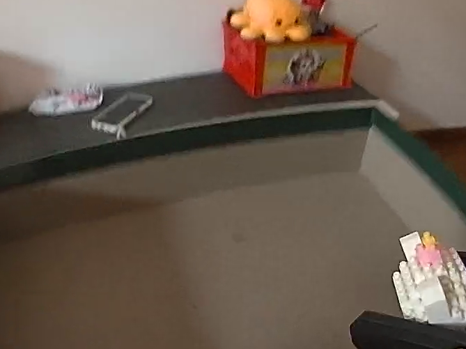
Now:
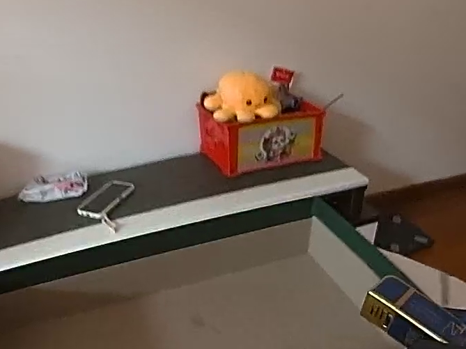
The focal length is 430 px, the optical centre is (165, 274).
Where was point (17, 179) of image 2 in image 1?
[28, 90]
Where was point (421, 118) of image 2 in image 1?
[452, 62]
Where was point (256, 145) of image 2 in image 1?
[283, 67]
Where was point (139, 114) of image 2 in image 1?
[161, 28]
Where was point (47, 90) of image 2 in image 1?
[64, 0]
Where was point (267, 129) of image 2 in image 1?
[295, 52]
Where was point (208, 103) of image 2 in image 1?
[235, 20]
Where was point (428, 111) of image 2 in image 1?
[460, 57]
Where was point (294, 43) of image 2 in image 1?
out of view
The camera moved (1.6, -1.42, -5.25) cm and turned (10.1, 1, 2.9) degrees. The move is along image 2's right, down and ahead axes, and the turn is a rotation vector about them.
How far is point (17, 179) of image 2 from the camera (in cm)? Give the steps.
Match in image 1: (28, 90)
Lens distortion: too large to triangulate
Estimated depth ≈ 117.6 cm
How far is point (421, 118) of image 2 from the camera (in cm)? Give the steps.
Match in image 1: (452, 62)
Lens distortion: too large to triangulate
Estimated depth ≈ 152.6 cm
